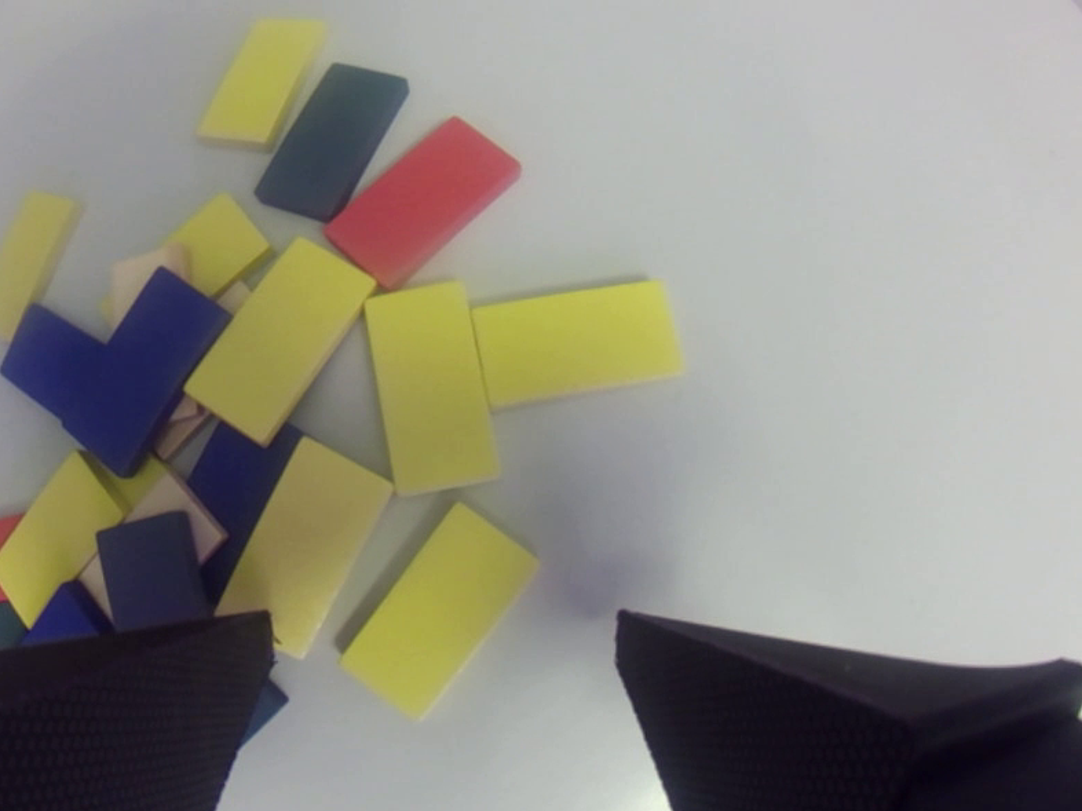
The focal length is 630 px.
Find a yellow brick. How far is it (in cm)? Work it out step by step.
Position in the image: (467, 576)
Edges: (377, 694), (500, 531)
Size in pixels = √((500 - 377)² + (694 - 531)²) = 204 px
Real size ≈ 4.2 cm
Distance = focal length · real size / size in pixels = 630 · 4.2 / 204 = 13.0 cm
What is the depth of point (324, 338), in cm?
12.5
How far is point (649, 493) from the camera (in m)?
0.127
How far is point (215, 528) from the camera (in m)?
0.122
